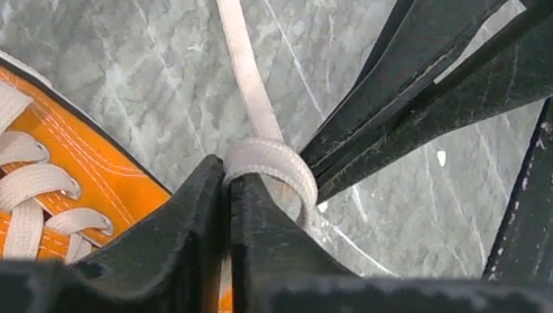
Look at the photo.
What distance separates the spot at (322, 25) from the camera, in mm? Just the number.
324
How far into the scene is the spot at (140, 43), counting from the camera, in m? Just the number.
0.256
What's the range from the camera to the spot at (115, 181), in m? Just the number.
0.206
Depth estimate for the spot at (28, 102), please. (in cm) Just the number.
16.9
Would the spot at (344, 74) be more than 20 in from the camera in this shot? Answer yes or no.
no
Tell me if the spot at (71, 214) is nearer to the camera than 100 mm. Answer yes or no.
no
